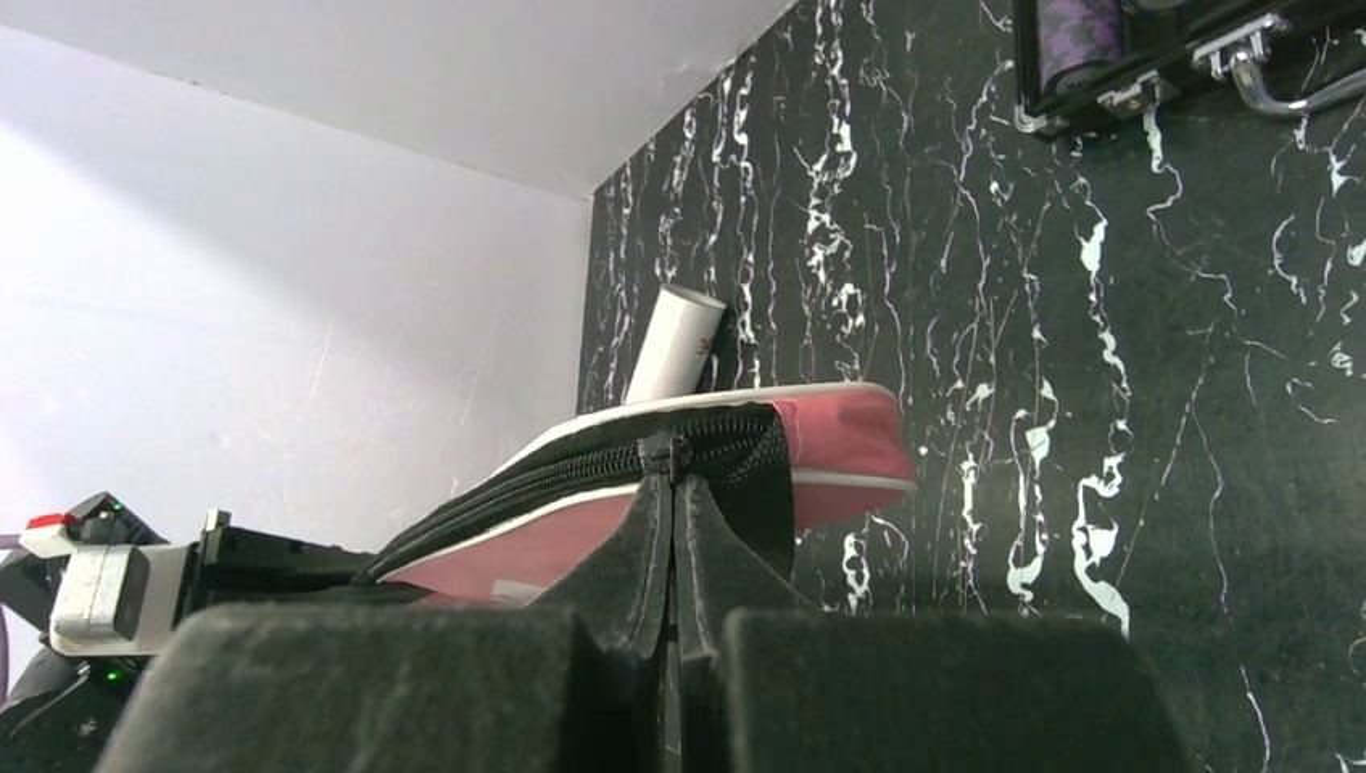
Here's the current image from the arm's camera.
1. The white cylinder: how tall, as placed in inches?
2.5 inches
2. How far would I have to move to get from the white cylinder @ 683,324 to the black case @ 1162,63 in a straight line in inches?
16.0 inches
